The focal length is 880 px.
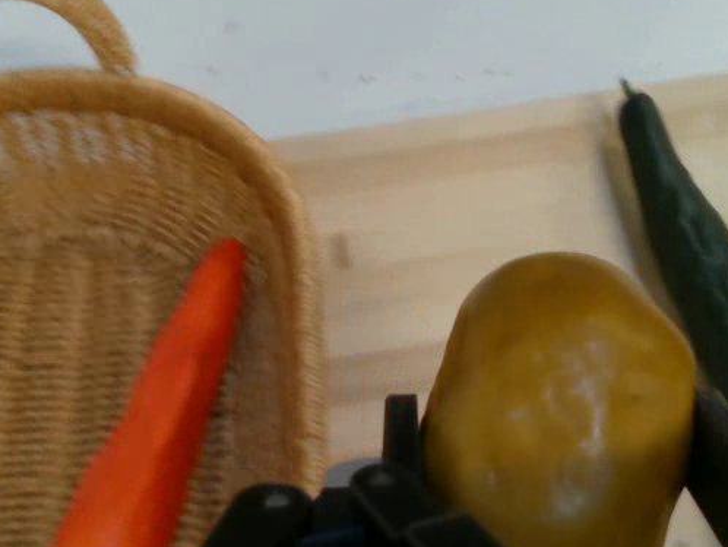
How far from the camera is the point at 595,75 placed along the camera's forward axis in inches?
19.89

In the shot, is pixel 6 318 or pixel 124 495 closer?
pixel 124 495

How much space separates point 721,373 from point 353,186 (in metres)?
0.200

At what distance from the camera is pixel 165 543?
33.4 centimetres

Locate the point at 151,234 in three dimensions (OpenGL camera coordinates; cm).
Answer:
(-10.4, 1.9, -43.9)

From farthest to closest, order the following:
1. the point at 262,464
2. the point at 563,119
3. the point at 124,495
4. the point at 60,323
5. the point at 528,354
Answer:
the point at 563,119 > the point at 60,323 > the point at 262,464 > the point at 124,495 > the point at 528,354

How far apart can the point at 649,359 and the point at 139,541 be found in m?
0.223

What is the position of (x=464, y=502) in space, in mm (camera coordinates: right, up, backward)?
(17, -40, -153)

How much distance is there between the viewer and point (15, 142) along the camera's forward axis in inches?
16.86

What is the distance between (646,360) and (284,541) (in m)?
0.076

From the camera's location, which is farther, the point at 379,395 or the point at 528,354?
the point at 379,395

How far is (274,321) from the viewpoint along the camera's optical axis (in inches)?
15.08

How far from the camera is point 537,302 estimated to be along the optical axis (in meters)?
0.167

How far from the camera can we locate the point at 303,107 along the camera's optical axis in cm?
51.3

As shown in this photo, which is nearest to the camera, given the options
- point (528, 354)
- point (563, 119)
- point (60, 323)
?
point (528, 354)

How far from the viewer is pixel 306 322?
0.332 m

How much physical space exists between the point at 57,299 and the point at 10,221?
51 millimetres

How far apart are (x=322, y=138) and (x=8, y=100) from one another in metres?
0.154

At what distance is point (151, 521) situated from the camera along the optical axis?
0.327 metres

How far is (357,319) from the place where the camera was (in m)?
0.417

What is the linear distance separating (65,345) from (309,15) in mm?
261

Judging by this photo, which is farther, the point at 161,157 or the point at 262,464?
the point at 161,157

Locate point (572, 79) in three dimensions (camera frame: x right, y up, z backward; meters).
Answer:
(0.119, 0.111, -0.505)
